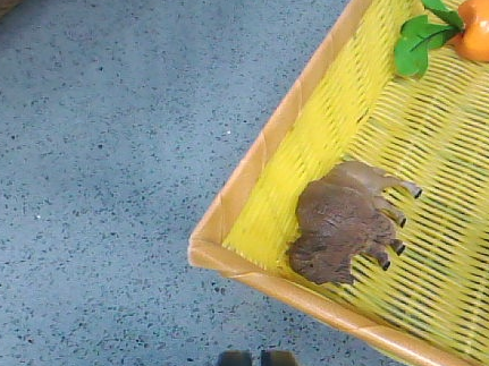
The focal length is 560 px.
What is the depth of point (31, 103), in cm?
37.4
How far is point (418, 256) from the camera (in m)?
0.322
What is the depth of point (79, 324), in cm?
30.2
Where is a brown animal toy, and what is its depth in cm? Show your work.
Position in the image: (345, 216)
Edges: (296, 210), (401, 242)
Span in pixels = √((401 - 296)² + (242 - 210)²) = 110 px
Actual span ≈ 5.8 cm
Depth = focal length · actual span / span in pixels = 560 · 5.8 / 110 = 29.5 cm
